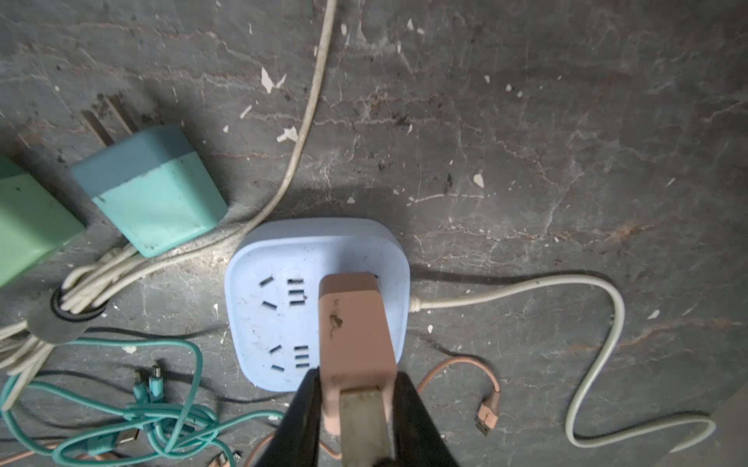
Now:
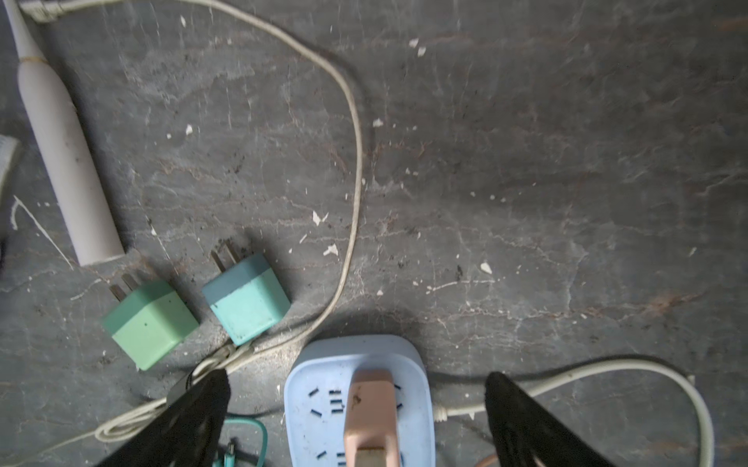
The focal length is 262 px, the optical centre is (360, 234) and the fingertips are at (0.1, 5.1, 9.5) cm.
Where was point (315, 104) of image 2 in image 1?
out of view
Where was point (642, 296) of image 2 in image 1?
[612, 223]
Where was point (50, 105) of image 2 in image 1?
out of view
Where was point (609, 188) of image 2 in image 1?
[632, 98]
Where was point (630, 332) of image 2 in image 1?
[589, 256]
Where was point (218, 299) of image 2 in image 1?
[106, 190]
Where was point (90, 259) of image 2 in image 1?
out of view
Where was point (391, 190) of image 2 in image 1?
[382, 53]
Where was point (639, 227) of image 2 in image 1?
[639, 149]
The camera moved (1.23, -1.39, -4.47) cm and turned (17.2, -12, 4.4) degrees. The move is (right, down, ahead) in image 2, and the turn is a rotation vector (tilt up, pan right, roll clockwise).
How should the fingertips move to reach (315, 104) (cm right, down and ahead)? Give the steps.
In image 1: out of view, so can't triangulate
Depth ≈ 18.3 cm
Right of the camera ≈ -3.1 cm
Down from the camera ≈ -8.5 cm
Offset = (right, down, depth) - fingertips = (-3.1, -8.5, 18.3) - (0.1, 5.1, 9.5) = (-3.2, -13.6, 8.8) cm
Between the fingers? no
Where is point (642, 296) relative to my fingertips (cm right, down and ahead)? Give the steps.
In image 1: (612, 223)
Lens distortion: small
Corrected for the turn = (612, 223) rotated by (-17.2, 12, -4.4) degrees = (757, 283)
Parallax in x = 757 - 642 = 115 px
Pixels from centre = 757 - 360 = 397 px
Depth = (focal length × move right - pixels from centre × move ahead) / parallax = (262 × 1.23 - 397 × (-4.47)) / 115 = (322.26 - (-1774.59)) / 115 = 2096.85 / 115 = 18.2 cm
Right of the camera ≈ 19.7 cm
Down from the camera ≈ 4.0 cm
Offset = (right, down, depth) - fingertips = (19.7, 4.0, 18.2) - (0.1, 5.1, 9.5) = (19.6, -1.1, 8.7) cm
Between the fingers? no
